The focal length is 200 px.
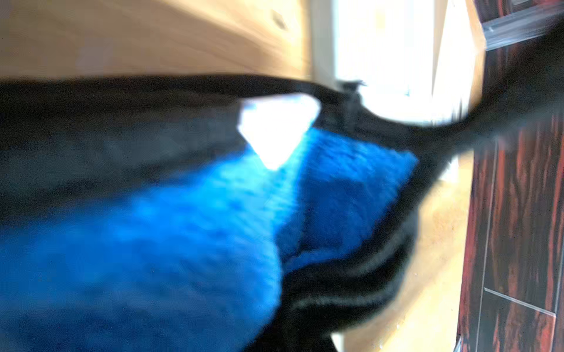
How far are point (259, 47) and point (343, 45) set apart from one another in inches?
1.85

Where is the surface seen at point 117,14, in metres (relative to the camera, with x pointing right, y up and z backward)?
(-0.052, 0.047, -0.061)

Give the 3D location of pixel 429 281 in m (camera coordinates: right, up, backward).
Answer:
(0.229, -0.156, -0.313)

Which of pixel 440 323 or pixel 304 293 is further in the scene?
pixel 440 323

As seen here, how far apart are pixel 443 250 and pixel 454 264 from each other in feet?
0.436

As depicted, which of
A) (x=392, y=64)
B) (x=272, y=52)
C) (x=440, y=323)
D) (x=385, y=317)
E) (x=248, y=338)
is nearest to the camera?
(x=248, y=338)

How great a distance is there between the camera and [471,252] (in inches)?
20.27

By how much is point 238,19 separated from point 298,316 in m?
0.111

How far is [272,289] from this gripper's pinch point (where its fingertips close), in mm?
30

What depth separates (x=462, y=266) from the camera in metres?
0.481

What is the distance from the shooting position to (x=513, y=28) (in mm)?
440

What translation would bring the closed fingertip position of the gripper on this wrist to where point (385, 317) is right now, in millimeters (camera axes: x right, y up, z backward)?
(108, -94, -119)

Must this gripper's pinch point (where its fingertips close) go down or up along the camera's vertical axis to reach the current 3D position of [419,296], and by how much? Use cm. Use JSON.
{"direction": "down", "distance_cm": 11.5}

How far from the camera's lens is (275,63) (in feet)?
0.304

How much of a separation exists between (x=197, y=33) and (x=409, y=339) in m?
0.387

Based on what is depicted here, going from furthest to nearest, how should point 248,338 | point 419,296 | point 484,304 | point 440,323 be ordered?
point 484,304 > point 440,323 > point 419,296 > point 248,338

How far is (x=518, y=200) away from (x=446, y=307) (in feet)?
0.978

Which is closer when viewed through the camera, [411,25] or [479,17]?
[411,25]

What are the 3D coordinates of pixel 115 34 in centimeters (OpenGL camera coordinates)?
(-5.3, 4.1, -6.1)

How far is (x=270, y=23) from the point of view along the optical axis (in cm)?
9.0

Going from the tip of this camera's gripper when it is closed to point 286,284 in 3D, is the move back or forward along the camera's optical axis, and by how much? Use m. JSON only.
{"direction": "back", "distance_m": 0.022}

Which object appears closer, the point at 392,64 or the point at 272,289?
the point at 272,289

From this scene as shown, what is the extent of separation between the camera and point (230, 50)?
8.1cm

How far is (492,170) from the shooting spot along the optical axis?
19.32 inches

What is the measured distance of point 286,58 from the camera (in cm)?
9.5

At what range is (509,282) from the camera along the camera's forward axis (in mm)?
469

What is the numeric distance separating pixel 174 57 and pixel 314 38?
6.9 centimetres
